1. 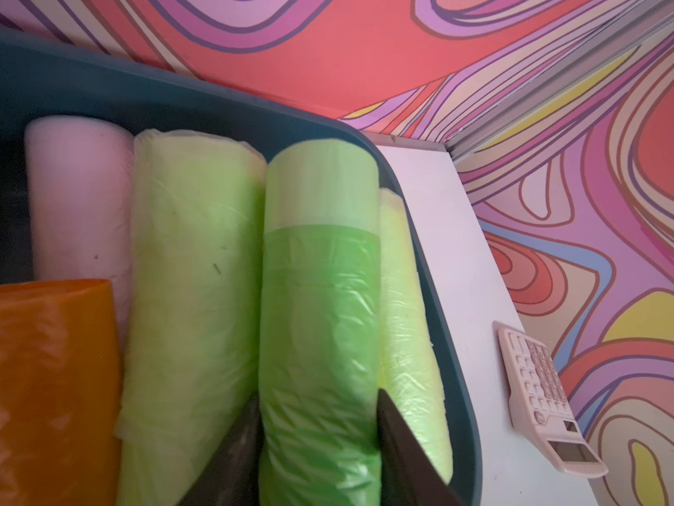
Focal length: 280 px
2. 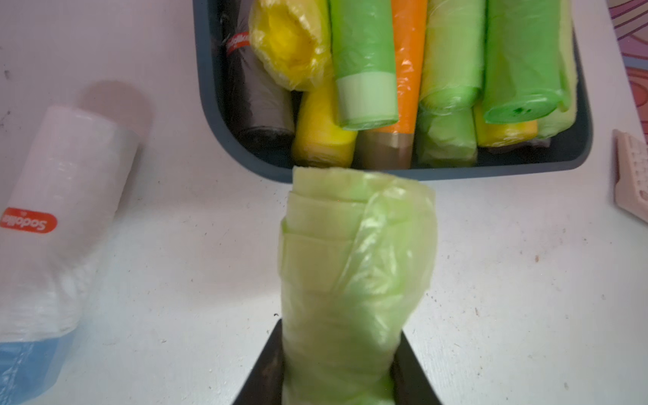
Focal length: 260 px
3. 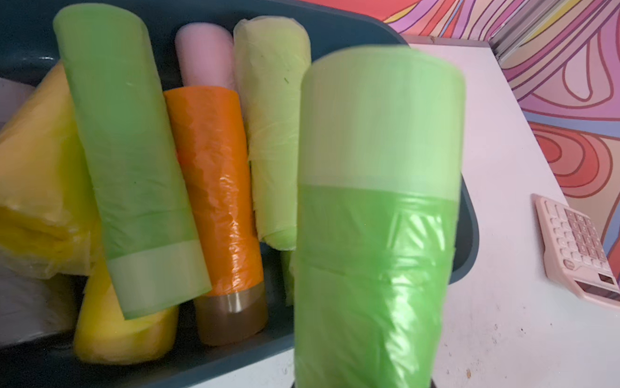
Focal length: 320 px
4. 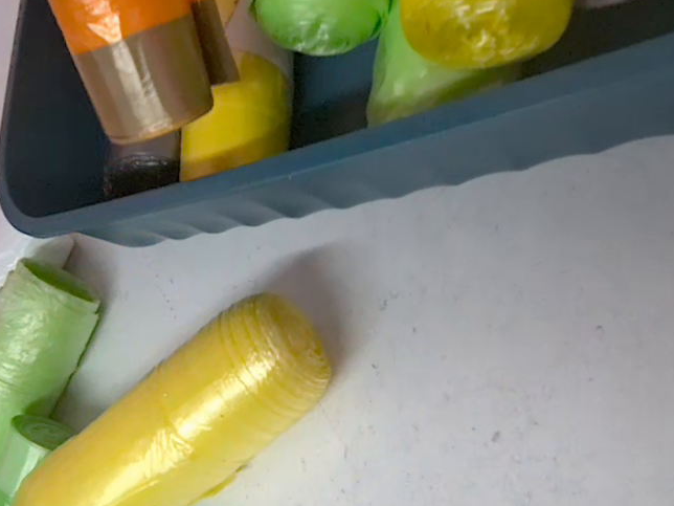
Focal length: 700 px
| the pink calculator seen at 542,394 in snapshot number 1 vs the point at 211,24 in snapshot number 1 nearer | point at 211,24 in snapshot number 1 |
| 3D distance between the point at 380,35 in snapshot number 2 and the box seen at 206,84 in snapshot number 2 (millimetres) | 109 |
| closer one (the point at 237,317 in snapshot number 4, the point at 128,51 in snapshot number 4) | point at 128,51 in snapshot number 4 |
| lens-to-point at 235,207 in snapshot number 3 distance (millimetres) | 207 |
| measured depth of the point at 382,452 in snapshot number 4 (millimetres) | 260 |
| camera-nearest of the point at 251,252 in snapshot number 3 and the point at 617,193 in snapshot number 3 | point at 251,252 in snapshot number 3 |
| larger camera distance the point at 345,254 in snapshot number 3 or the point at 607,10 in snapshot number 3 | point at 607,10 in snapshot number 3 |
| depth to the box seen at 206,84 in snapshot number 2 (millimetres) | 137 |
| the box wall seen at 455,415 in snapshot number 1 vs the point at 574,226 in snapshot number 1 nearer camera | box wall seen at 455,415 in snapshot number 1 |
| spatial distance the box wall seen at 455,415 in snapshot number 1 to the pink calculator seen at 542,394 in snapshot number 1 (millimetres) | 245 |
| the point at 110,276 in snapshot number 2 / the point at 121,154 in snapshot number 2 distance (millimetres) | 81 |
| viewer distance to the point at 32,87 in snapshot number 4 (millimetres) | 352 |
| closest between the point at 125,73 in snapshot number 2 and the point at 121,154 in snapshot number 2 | point at 121,154 in snapshot number 2 |
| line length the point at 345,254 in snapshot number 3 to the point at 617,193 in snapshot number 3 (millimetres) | 598 |
